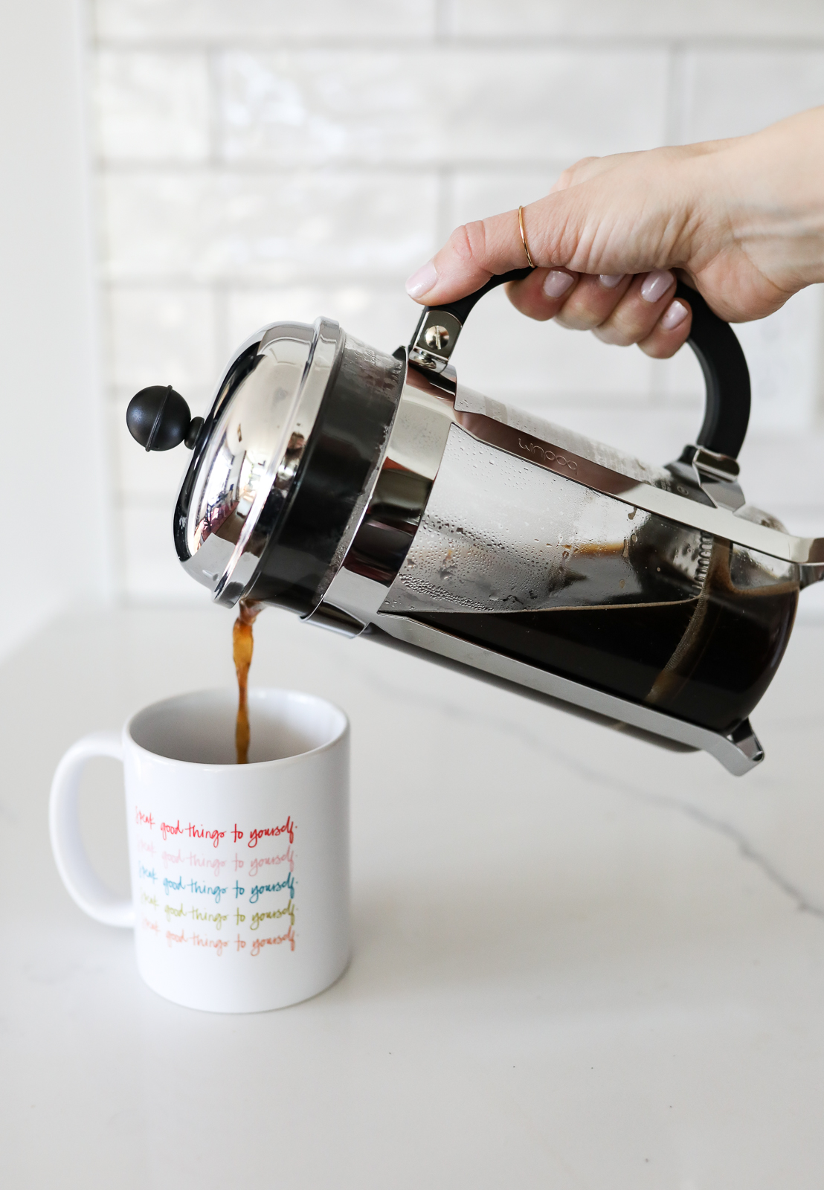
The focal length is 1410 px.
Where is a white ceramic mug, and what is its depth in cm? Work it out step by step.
Pixel: (224, 848)
Opposite edges: (195, 695), (255, 1009)
Size in pixels = sqrt((255 - 195)^2 + (1009 - 695)^2) = 320 px
True size: about 11.5 cm
Distance from the camera = focal length * true size / size in pixels = 1410 * 11.5 / 320 = 50.7 cm
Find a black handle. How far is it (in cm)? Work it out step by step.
Pixel: (700, 341)
Opposite edges: (422, 314), (748, 384)
Size in pixels = sqrt((748 - 422)^2 + (384 - 314)^2) = 333 px
True size: about 13.6 cm
Distance from the camera = focal length * true size / size in pixels = 1410 * 13.6 / 333 = 57.6 cm
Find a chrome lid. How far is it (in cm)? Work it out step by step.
Pixel: (251, 451)
Opposite edges: (201, 582), (301, 323)
Size in pixels = sqrt((301 - 201)^2 + (582 - 323)^2) = 278 px
True size: about 9.3 cm
Distance from the camera = focal length * true size / size in pixels = 1410 * 9.3 / 278 = 47.2 cm
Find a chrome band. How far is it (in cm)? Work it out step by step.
Pixel: (281, 458)
Opposite edges: (227, 606), (331, 323)
Size in pixels = sqrt((331 - 227)^2 + (606 - 323)^2) = 302 px
True size: about 10.0 cm
Distance from the camera = focal length * true size / size in pixels = 1410 * 10.0 / 302 = 46.7 cm
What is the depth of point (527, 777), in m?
0.708
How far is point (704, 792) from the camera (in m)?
0.691
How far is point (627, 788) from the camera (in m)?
0.694
